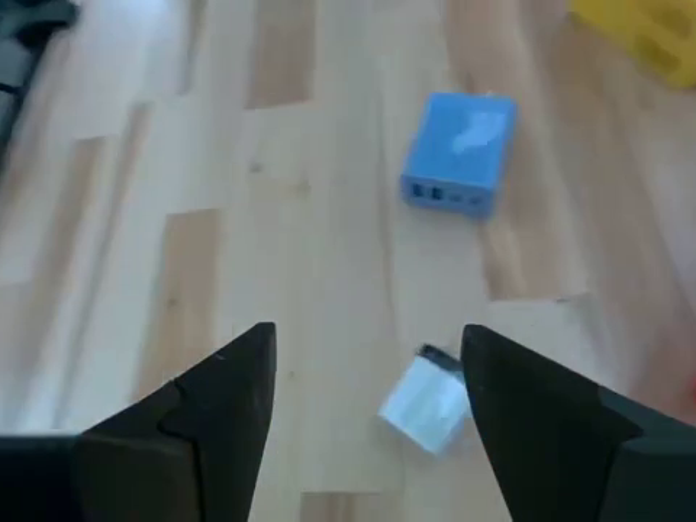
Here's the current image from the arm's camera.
Robot gripper question: is the yellow basket at (688, 36) within 0.1m of the fingertips in a straight line? Answer yes or no.
No.
Is my hand over to the right of the block at (458, 152)? Answer yes or no.
No.
To drag the yellow basket at (688, 36) across to the block at (458, 152), does it go up or down in the image?
Down.
Does a 0.28m forward stroke of the gripper carry the fingertips past the block at (458, 152)? Answer yes or no.
Yes.
